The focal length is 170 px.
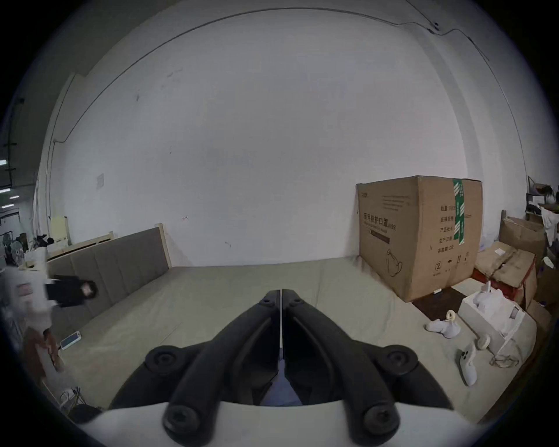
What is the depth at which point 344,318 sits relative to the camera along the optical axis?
0.506 meters

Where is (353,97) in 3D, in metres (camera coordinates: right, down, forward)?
(0.532, -0.912, 0.889)

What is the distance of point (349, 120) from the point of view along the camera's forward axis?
0.932m

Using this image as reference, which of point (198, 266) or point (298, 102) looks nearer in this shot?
point (298, 102)

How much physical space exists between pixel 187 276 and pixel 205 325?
59.9cm

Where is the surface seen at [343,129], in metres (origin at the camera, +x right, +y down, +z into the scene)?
(0.438, -0.641, 0.951)

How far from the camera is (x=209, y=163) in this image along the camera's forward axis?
106.3 cm

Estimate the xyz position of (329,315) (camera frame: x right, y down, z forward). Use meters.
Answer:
(0.185, 0.341, 0.536)

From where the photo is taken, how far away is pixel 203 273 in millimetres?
1051

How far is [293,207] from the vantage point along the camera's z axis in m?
1.074

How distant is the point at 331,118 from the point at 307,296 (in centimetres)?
109.6

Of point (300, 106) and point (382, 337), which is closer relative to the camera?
point (382, 337)

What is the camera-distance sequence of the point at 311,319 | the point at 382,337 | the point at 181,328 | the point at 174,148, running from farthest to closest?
the point at 174,148 > the point at 181,328 > the point at 382,337 > the point at 311,319

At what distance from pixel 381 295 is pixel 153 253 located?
1465mm

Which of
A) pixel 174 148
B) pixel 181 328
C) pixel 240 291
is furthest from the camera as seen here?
pixel 174 148

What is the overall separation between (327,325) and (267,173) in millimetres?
1059

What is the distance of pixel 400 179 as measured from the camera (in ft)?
1.733

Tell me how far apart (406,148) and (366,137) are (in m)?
0.342

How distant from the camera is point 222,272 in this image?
104.2 cm

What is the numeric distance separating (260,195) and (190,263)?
794mm

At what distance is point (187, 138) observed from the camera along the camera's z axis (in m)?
1.041

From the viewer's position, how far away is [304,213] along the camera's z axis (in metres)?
1.076
